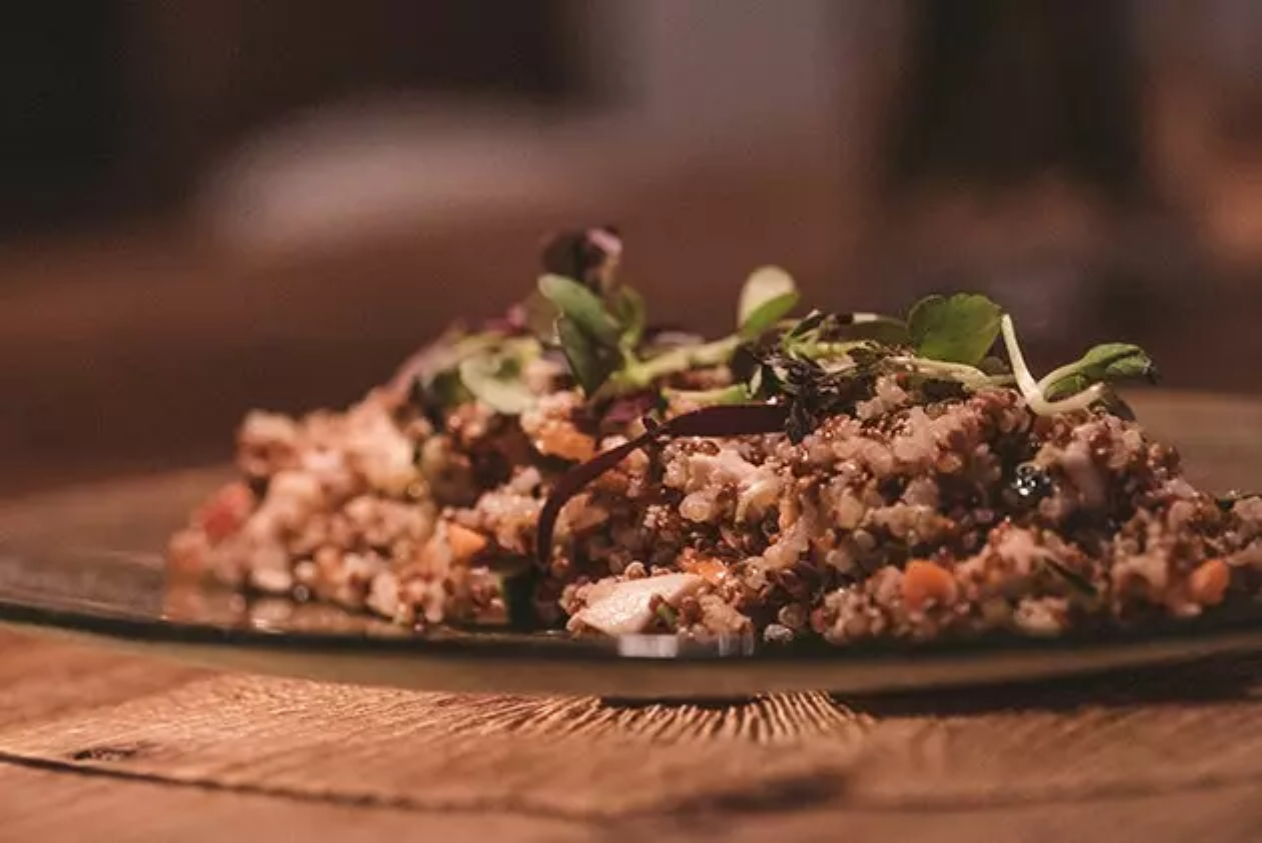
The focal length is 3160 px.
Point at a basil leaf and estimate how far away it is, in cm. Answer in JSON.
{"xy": [1102, 369], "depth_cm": 49.0}
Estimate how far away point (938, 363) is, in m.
0.492
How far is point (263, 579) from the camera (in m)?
0.591
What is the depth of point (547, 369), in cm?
56.0
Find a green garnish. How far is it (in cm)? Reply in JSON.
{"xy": [623, 329], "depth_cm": 55.6}
